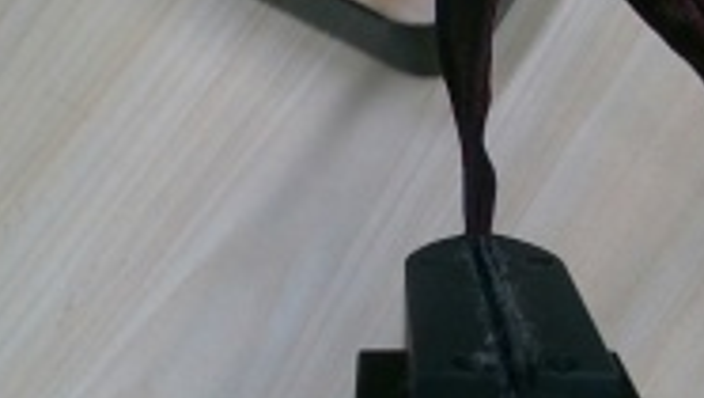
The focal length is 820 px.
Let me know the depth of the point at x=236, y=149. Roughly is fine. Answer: roughly 25 centimeters
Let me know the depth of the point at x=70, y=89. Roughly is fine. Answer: roughly 27 centimeters
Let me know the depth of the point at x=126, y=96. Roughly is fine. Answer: roughly 26 centimeters
